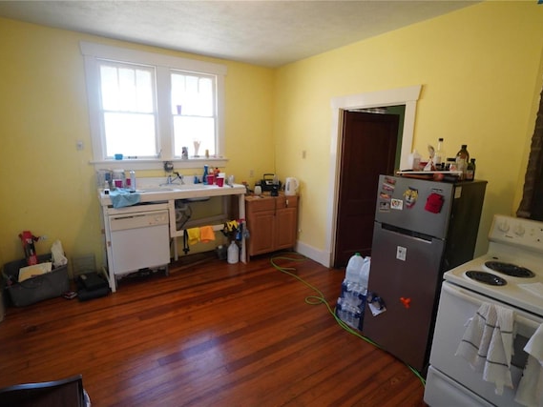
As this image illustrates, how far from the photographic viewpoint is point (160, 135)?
3557mm

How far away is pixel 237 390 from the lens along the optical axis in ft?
6.12

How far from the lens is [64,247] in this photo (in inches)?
124

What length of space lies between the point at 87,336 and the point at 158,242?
1.09 meters

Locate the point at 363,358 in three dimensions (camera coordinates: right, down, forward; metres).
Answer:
(0.68, 1.15, 2.18)

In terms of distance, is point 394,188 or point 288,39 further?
point 288,39

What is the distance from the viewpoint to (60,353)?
2134 mm

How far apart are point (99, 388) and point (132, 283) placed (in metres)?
1.47

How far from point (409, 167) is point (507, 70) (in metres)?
0.92

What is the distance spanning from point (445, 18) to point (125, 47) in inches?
123

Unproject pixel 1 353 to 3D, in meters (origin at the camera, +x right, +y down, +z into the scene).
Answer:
(-1.99, 1.10, 2.11)

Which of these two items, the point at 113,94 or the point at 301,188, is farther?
the point at 301,188

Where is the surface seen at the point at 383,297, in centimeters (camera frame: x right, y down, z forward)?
(84, 71, 223)

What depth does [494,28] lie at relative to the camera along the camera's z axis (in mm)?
2181

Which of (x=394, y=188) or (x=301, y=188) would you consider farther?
(x=301, y=188)

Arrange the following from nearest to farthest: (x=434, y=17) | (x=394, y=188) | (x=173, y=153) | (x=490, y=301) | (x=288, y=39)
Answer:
(x=490, y=301), (x=394, y=188), (x=434, y=17), (x=288, y=39), (x=173, y=153)

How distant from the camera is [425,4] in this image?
229cm

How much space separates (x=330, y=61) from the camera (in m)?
3.44

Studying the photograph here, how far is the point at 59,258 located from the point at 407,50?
12.9ft

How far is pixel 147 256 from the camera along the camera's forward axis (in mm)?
3122

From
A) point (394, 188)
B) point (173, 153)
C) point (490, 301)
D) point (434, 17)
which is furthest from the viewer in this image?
point (173, 153)

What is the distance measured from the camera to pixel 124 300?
287cm

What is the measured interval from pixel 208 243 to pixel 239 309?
1.51m
